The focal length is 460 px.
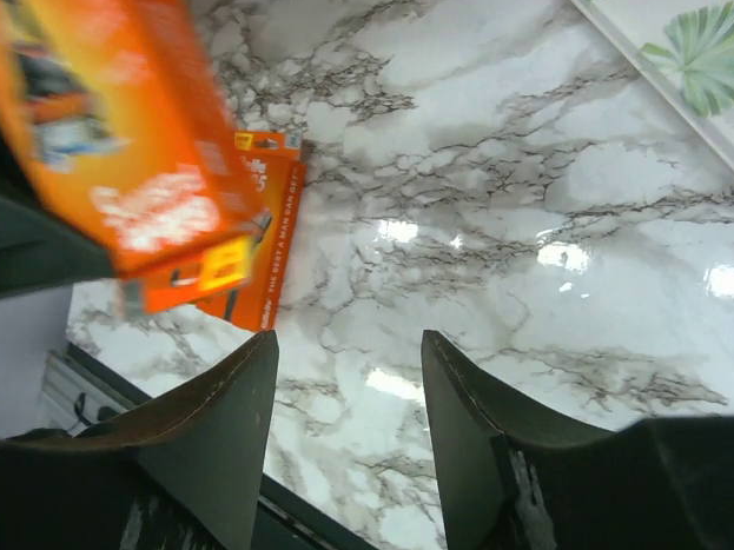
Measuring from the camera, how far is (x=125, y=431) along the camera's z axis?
72mm

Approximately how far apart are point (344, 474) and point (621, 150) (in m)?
0.343

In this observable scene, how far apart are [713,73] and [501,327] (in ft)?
0.680

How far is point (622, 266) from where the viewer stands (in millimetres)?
304

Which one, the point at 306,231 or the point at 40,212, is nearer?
the point at 40,212

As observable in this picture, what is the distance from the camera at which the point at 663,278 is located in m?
0.291

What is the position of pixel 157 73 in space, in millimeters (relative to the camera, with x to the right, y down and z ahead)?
(-73, -70, 160)

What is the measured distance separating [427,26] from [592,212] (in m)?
0.218

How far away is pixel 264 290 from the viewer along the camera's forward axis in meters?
0.455

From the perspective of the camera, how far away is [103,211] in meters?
0.198

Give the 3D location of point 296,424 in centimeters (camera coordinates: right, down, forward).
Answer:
(-6.9, 14.6, 45.0)

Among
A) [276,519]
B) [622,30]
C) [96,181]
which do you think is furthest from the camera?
[276,519]

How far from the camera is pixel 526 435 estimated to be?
0.066m

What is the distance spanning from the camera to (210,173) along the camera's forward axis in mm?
170

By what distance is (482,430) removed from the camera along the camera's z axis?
73mm

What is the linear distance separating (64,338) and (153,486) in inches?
33.98

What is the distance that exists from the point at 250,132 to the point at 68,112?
0.321m

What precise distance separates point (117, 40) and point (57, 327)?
0.754 metres

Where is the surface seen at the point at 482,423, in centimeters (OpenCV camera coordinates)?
(1.9, 2.4, 7.6)

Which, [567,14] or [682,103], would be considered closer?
[682,103]

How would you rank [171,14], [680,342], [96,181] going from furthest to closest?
[680,342] → [96,181] → [171,14]

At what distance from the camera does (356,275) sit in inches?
16.66

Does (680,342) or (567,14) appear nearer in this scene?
(680,342)
